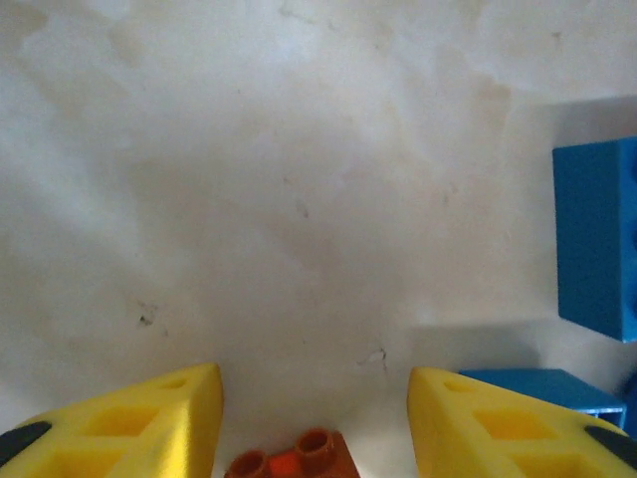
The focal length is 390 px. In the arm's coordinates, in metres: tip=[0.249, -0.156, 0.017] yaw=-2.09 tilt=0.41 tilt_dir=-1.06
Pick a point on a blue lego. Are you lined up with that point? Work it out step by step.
Blue lego: at (553, 385)
Where the gripper would land: (310, 375)
Gap right in the picture ≈ 0.061 m
Gap up in the picture ≈ -0.002 m
Picture right, in the arm's axes = (cos(yaw), sin(yaw)) = (cos(-2.09), sin(-2.09)) = (-0.496, -0.868)
Picture up, in the arm's axes = (-sin(yaw), cos(yaw)) = (0.868, -0.496)
Move = gap right * picture right + gap up * picture up = 0.061 * (-0.496, -0.868) + (-0.002) * (0.868, -0.496) = (-0.032, -0.052) m
Goal = tip + move = (0.249, -0.156) + (-0.032, -0.052) = (0.217, -0.208) m
Length of the move = sqrt((-0.032)^2 + (-0.052)^2) = 0.061 m
Lined up (within 0.02 m)? 0.061 >= 0.02, so no
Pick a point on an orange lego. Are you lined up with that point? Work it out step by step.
Orange lego: at (319, 453)
Where the gripper would land: (310, 375)
Gap right in the picture ≈ -0.001 m
Gap up in the picture ≈ -0.011 m
Picture right, in the arm's axes = (cos(yaw), sin(yaw)) = (cos(-2.09), sin(-2.09)) = (-0.496, -0.868)
Picture up, in the arm's axes = (-sin(yaw), cos(yaw)) = (0.868, -0.496)
Move = gap right * picture right + gap up * picture up = -0.001 * (-0.496, -0.868) + (-0.011) * (0.868, -0.496) = (-0.009, 0.006) m
Goal = tip + move = (0.249, -0.156) + (-0.009, 0.006) = (0.240, -0.150) m
Length of the move = sqrt((-0.009)^2 + 0.006^2) = 0.011 m
Lined up (within 0.02 m)? 0.011 < 0.02, so yes
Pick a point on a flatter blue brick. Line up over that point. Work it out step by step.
Flatter blue brick: at (593, 174)
Where the gripper would land: (310, 375)
Gap right in the picture ≈ 0.065 m
Gap up in the picture ≈ 0.051 m
Picture right, in the arm's axes = (cos(yaw), sin(yaw)) = (cos(-2.09), sin(-2.09)) = (-0.496, -0.868)
Picture up, in the arm's axes = (-sin(yaw), cos(yaw)) = (0.868, -0.496)
Move = gap right * picture right + gap up * picture up = 0.065 * (-0.496, -0.868) + 0.051 * (0.868, -0.496) = (0.012, -0.082) m
Goal = tip + move = (0.249, -0.156) + (0.012, -0.082) = (0.261, -0.238) m
Length of the move = sqrt(0.012^2 + (-0.082)^2) = 0.083 m
Lined up before moving (within 0.02 m)? 0.083 >= 0.02, so no
